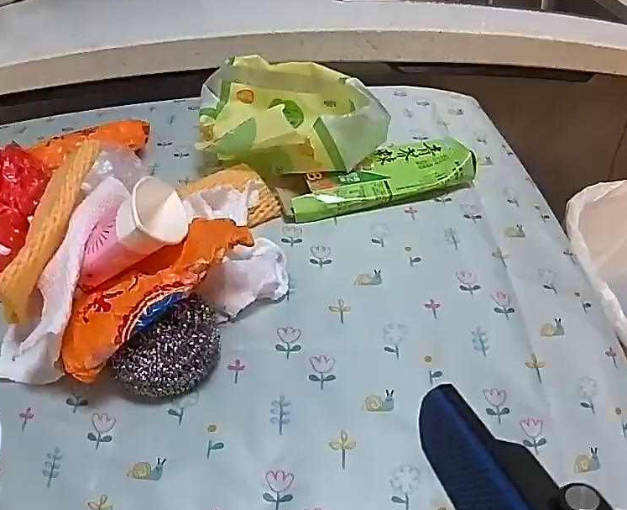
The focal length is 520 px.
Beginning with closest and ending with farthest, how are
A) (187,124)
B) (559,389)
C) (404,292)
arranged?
(559,389) → (404,292) → (187,124)

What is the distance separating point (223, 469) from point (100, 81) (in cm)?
48.7

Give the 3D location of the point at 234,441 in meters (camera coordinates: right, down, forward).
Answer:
(-0.041, 0.105, 0.275)

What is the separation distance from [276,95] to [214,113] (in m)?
0.06

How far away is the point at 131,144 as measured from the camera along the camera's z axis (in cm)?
46.0

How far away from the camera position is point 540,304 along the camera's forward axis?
347 millimetres

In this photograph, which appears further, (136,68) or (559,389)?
(136,68)

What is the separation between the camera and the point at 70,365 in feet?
0.84

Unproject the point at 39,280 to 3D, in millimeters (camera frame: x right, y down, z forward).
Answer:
(-170, 17, 290)

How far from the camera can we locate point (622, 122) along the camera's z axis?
677mm

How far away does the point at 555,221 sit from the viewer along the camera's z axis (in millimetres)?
415

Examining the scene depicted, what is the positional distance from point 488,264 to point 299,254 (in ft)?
0.47

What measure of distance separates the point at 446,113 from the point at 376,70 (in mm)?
107

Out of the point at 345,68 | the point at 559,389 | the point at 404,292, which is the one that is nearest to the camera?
the point at 559,389

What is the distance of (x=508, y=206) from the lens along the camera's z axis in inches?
16.74

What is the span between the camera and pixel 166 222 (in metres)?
0.32

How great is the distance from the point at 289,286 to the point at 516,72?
1.471 ft

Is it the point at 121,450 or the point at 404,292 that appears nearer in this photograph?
the point at 121,450

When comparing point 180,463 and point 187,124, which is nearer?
point 180,463

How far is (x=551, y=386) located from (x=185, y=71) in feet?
1.64

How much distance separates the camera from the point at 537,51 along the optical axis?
0.58m

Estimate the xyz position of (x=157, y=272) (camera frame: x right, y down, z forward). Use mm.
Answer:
(-88, 10, 284)

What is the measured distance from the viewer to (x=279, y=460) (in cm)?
26.8
